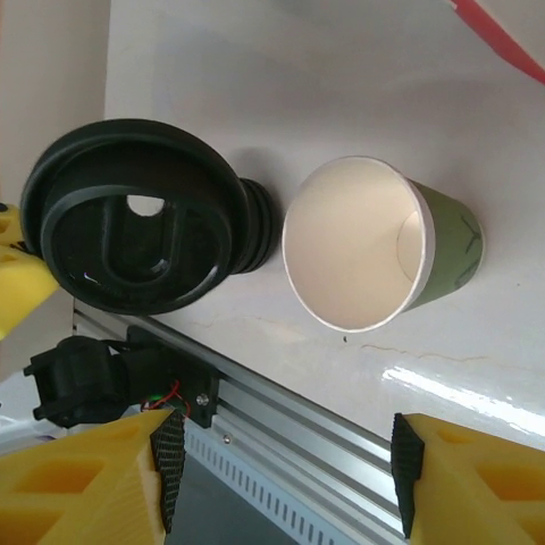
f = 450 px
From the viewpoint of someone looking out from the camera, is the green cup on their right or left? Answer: right
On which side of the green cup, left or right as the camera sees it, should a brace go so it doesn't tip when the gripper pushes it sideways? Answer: right
